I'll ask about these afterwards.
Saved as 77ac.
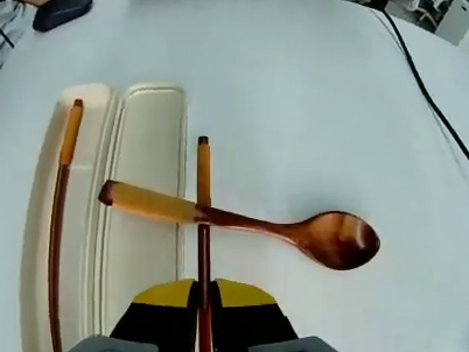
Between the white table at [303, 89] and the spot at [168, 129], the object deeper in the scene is the white table at [303, 89].
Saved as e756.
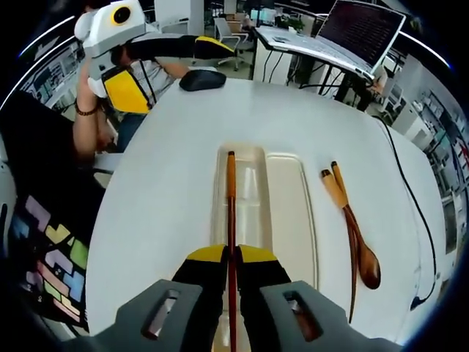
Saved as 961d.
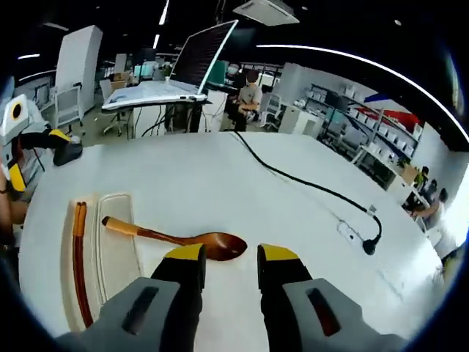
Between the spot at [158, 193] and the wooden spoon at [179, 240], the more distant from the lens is the spot at [158, 193].
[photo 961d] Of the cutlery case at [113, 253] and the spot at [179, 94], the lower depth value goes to the cutlery case at [113, 253].
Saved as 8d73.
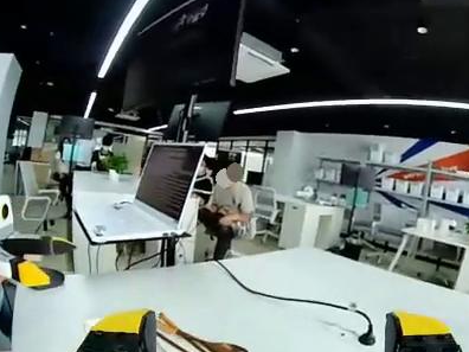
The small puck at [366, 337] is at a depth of 360 mm.
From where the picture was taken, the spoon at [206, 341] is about 351 mm away.
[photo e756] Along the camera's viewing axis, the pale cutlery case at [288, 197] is 162 mm out.
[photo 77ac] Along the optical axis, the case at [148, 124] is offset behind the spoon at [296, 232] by 26 mm.
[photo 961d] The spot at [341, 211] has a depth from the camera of 281 mm.
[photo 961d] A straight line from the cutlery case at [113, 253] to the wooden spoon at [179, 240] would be 87 mm long.
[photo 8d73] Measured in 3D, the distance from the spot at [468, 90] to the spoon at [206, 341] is 4270 mm.
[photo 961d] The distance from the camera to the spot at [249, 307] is 114 mm.
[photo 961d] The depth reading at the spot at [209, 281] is 134 mm.
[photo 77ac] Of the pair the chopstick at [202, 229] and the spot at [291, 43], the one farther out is the spot at [291, 43].
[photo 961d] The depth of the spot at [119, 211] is 171 mm.
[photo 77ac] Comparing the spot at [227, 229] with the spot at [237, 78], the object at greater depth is the spot at [237, 78].
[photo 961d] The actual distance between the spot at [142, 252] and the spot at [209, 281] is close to 83 mm.
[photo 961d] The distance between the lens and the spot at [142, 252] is 139 mm.
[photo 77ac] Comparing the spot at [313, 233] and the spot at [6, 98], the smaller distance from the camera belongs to the spot at [313, 233].
